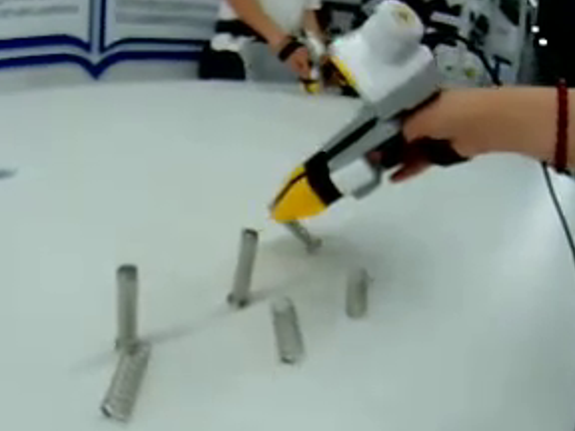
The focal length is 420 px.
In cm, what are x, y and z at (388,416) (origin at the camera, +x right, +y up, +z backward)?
(6.8, -11.7, -23.4)

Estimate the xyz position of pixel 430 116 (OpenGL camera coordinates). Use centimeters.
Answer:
(11.2, 7.5, -30.7)

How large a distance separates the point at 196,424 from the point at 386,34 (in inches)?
10.73

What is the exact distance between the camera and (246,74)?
59.83 inches

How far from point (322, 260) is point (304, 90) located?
3.818ft

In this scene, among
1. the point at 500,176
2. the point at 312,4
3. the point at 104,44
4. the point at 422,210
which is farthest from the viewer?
the point at 104,44

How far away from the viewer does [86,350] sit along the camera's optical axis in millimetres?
224

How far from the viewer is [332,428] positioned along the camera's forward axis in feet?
0.71

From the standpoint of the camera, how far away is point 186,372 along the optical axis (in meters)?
0.23

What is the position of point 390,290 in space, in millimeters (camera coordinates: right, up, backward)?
(94, -63, -366)

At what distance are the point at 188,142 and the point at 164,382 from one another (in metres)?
0.48

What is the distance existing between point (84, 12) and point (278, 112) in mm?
1630

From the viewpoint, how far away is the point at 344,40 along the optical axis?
301 mm

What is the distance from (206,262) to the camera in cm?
34.3

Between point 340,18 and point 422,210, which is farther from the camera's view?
point 340,18

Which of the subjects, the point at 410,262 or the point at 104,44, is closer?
the point at 410,262

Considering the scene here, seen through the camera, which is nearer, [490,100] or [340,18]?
[490,100]

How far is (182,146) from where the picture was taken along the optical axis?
0.62 metres

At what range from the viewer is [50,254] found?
0.30 metres

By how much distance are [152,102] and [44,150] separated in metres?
0.41

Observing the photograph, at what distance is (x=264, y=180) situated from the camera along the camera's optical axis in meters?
0.55

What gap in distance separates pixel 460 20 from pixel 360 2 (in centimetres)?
71.5

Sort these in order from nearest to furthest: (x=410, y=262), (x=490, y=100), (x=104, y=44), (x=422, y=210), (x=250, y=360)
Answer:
1. (x=250, y=360)
2. (x=490, y=100)
3. (x=410, y=262)
4. (x=422, y=210)
5. (x=104, y=44)
